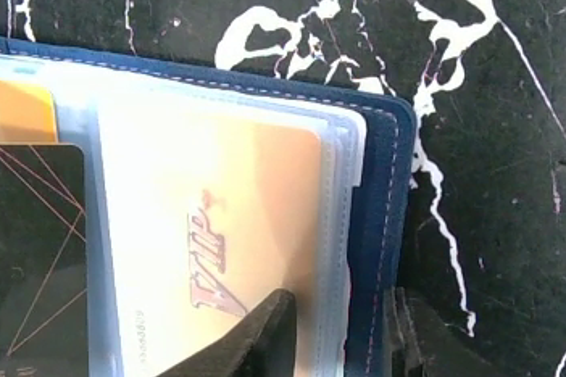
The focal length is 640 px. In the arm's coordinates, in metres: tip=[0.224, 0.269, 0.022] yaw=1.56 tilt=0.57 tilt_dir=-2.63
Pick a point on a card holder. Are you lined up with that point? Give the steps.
Card holder: at (378, 198)
Going straight down, the gripper lands at: (342, 295)
Error right in the image ≈ 0.008 m
Error up in the image ≈ 0.025 m
Image right, in the arm's axes = (cos(yaw), sin(yaw)) = (cos(1.56), sin(1.56)) = (0.011, 1.000)
Image up, in the arm's axes = (-sin(yaw), cos(yaw)) = (-1.000, 0.011)
Move = error right * image right + error up * image up = 0.008 * (0.011, 1.000) + 0.025 * (-1.000, 0.011) = (-0.025, 0.008) m
Target = tip + move = (0.224, 0.269) + (-0.025, 0.008) = (0.199, 0.277) m
Distance to move = sqrt((-0.025)^2 + 0.008^2) = 0.026 m
Lined up (within 0.02 m)? 0.026 >= 0.02, so no
